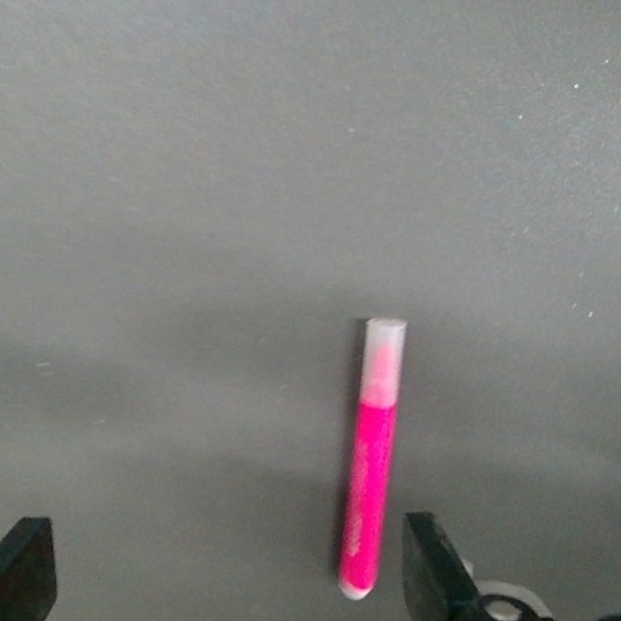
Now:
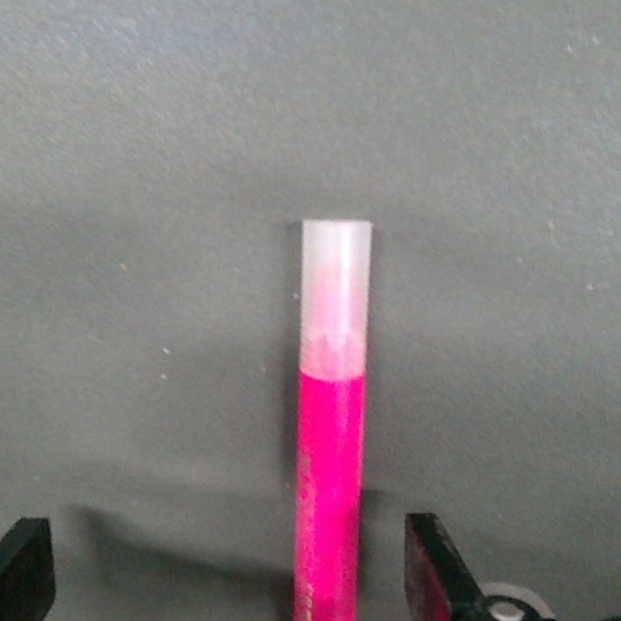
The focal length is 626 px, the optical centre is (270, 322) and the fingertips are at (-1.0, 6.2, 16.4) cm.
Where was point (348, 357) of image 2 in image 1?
[390, 394]
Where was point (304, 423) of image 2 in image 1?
[360, 427]
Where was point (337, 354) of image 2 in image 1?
[384, 392]
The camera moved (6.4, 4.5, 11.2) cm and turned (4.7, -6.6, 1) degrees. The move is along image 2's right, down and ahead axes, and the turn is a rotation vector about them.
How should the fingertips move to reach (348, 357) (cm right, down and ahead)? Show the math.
Same point in image 1: (390, 394)
Lens distortion: small
Corrected for the turn = (390, 394) rotated by (-4.7, 6.6, -1) degrees = (471, 447)
Disparity in x = 471 - 348 = 123 px
Pixels from centre = 471 - 270 = 201 px
Depth = (focal length * move right - pixels from centre * move ahead) / disparity = (626 * 6.4 - 201 * 11.2) / 123 = (4006.4 - 2251.2) / 123 = 1755.2 / 123 = 14.3 cm
Right of the camera = (x - centre x) * depth / focal length = (348 - 270) * 14.3 / 626 = 1.8 cm
Down from the camera = (y - centre y) * depth / focal length = (357 - 322) * 14.3 / 626 = 0.8 cm
From the fingertips = (right, down, depth) - fingertips = (1.8, 0.8, 14.3) - (-1.0, 6.2, 16.4) = (2.8, -5.4, -2.1) cm
Would closing now pinch that exact spot? no
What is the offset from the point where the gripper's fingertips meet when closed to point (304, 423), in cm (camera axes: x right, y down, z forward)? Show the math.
Same point in image 1: (360, 427)
Lens distortion: small
Corrected for the turn = (360, 427) rotated by (-4.7, 6.6, -1) degrees = (440, 482)
Disparity in x = 440 - 304 = 136 px
Pixels from centre = 440 - 270 = 170 px
Depth = (focal length * move right - pixels from centre * move ahead) / disparity = (626 * 6.4 - 170 * 11.2) / 136 = (4006.4 - 1904) / 136 = 2102.4 / 136 = 15.5 cm
Right of the camera = (x - centre x) * depth / focal length = (304 - 270) * 15.5 / 626 = 0.8 cm
Down from the camera = (y - centre y) * depth / focal length = (423 - 322) * 15.5 / 626 = 2.5 cm
From the fingertips = (right, down, depth) - fingertips = (0.8, 2.5, 15.5) - (-1.0, 6.2, 16.4) = (1.8, -3.7, -0.9) cm
Would closing now pinch that exact spot? no
